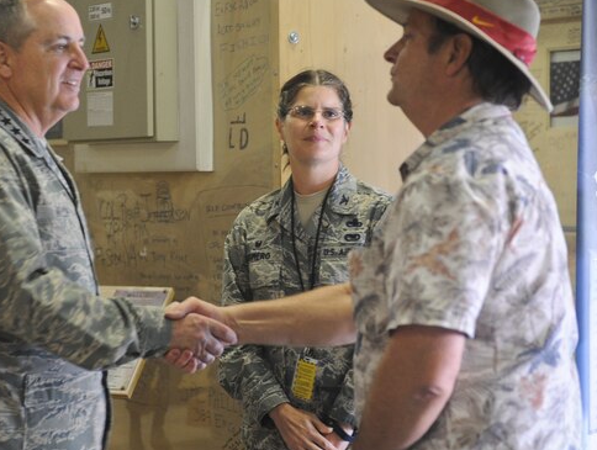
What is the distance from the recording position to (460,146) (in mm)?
1666

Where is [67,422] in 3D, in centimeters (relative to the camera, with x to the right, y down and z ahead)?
(-48, 41, 214)

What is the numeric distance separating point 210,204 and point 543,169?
2.64 meters

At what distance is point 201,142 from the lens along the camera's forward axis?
12.0ft

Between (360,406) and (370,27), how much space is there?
2224 millimetres

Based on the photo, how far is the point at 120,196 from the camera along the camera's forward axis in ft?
13.2

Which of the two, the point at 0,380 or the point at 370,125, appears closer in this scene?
the point at 0,380

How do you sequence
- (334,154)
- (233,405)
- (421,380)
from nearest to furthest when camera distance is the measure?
(421,380) < (334,154) < (233,405)

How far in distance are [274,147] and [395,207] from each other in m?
1.80

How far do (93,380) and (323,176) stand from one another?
1.04 metres

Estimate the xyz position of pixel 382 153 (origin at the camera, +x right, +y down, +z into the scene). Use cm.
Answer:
(30, -26, 375)

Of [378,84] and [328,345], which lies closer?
[328,345]

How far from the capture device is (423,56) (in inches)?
71.3

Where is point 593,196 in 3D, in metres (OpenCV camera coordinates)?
(0.80, -0.08, 2.86)

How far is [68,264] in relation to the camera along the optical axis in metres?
2.16

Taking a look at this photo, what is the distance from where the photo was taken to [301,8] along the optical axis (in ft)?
11.3

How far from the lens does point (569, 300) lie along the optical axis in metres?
1.73

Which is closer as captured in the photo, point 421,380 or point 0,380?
point 421,380

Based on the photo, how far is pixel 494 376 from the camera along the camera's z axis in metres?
1.64

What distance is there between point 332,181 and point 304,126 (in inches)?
7.0

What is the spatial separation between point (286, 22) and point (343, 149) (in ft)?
1.55

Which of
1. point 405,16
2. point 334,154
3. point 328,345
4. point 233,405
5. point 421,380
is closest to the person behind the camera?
point 421,380

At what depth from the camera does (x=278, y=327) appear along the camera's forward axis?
2482 millimetres
